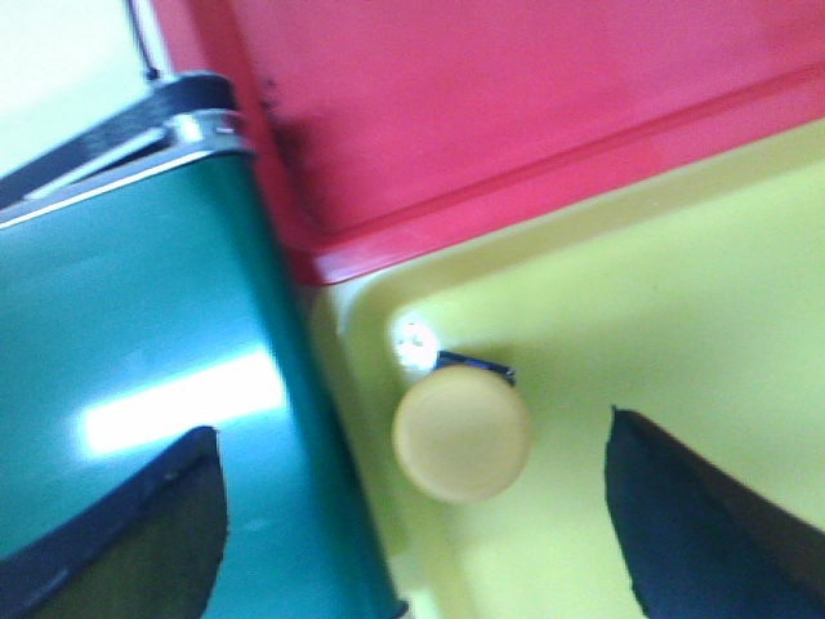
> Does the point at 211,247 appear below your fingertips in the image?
Nope.
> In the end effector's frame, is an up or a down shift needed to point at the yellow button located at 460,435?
Move the gripper down.
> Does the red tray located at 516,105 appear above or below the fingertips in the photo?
The red tray located at 516,105 appears above the fingertips in the photo.
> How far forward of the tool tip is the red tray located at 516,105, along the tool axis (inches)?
Around 6.4in forward.
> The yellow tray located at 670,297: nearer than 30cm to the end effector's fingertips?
yep
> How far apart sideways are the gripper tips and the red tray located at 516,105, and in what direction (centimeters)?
Around 3.8cm right.
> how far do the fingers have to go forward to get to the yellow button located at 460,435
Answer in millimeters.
Around 51mm to go.
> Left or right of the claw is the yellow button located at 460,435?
Easy: right.
